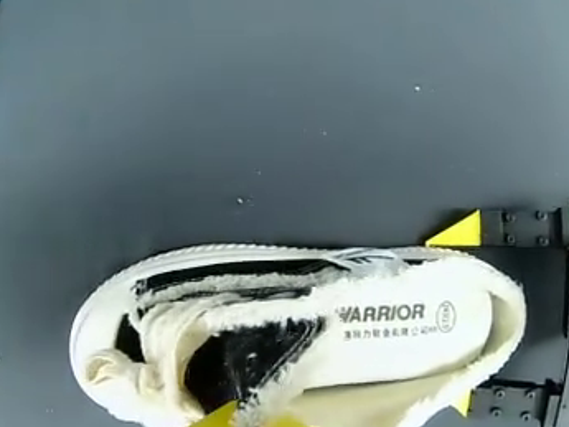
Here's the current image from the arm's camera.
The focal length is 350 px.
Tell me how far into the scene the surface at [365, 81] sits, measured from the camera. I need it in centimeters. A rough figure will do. About 21 centimeters from the camera.
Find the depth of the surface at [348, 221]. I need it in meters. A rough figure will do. Roughly 0.21 meters.
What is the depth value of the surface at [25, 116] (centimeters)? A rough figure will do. Approximately 22 centimeters.
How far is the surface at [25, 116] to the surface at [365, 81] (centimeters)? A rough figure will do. Roughly 26 centimeters in a straight line.
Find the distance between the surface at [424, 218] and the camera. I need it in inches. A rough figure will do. Roughly 8 inches.
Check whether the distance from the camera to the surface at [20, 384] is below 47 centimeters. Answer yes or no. yes
